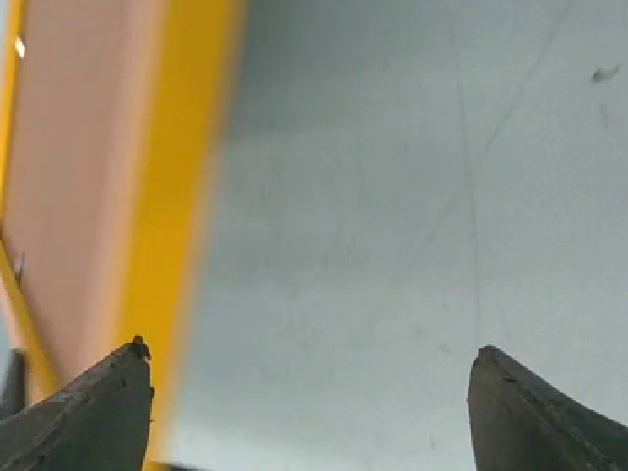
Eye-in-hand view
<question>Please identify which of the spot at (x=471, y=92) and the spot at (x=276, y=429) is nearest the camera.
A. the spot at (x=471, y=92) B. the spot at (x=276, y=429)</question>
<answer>A</answer>
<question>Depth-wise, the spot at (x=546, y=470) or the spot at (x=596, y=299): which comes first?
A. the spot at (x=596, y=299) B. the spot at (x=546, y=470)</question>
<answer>B</answer>
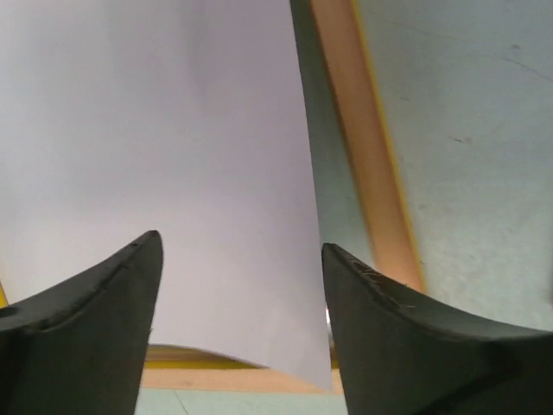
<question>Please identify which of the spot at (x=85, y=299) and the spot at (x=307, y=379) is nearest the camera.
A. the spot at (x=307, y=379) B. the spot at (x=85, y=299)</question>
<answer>B</answer>
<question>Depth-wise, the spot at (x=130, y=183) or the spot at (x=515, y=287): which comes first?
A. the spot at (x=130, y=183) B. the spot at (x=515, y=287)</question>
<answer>B</answer>
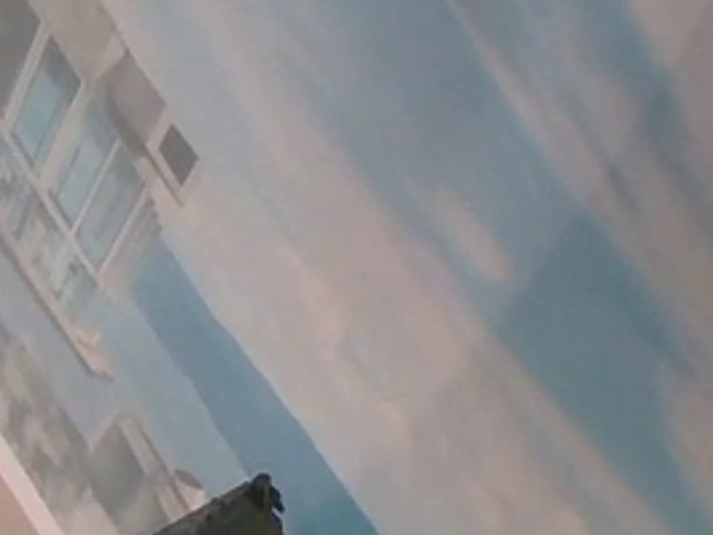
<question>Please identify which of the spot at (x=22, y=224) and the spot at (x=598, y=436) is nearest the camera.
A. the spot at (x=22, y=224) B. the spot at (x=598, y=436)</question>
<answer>B</answer>
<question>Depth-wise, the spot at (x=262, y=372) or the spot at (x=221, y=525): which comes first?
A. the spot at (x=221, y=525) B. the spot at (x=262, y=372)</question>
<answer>A</answer>
